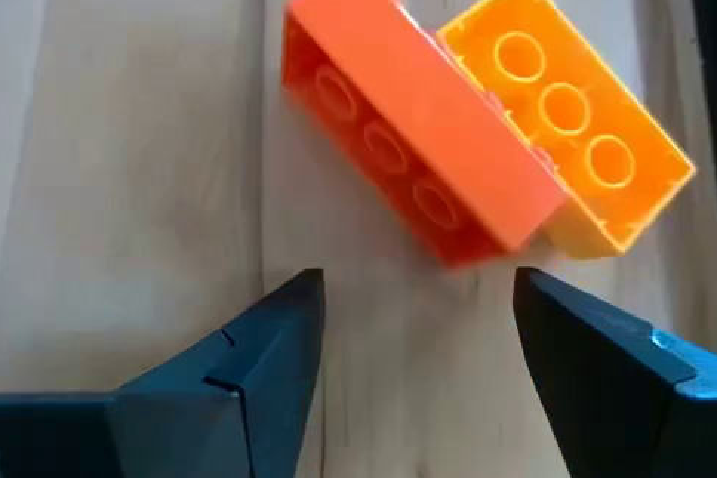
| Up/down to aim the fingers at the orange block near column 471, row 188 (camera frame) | up |
